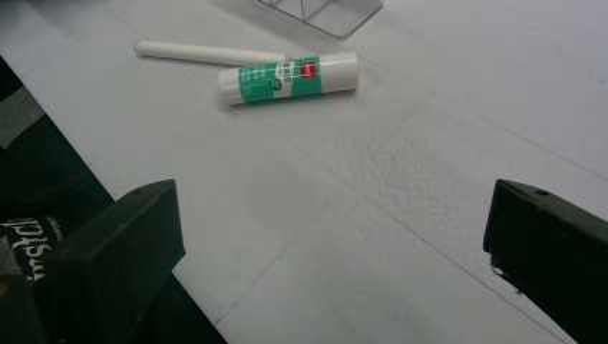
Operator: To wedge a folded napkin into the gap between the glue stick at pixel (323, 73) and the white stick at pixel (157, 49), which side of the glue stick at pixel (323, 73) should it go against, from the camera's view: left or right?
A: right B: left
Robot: B: left
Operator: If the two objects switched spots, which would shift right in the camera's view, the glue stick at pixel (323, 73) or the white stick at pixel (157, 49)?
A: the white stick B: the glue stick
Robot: A: the white stick
